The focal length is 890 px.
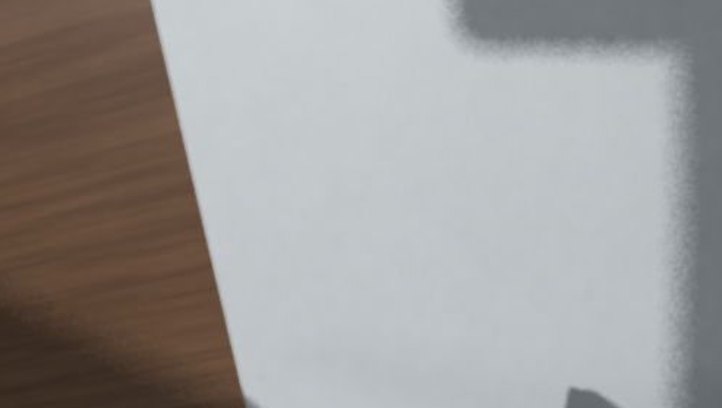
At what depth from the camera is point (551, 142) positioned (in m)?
0.14

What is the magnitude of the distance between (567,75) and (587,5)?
0.033 feet

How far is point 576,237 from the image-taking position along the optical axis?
0.14m

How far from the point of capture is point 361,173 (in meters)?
0.14

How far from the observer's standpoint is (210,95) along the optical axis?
5.44 inches

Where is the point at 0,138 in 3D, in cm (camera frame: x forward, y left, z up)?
(16.7, 6.9, 1.3)

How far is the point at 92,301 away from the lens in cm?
17.8

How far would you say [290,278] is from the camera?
148mm

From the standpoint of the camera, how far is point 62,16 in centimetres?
15.7

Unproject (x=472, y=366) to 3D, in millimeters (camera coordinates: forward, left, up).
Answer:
(151, -19, -27)

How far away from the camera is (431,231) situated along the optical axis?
0.468 ft
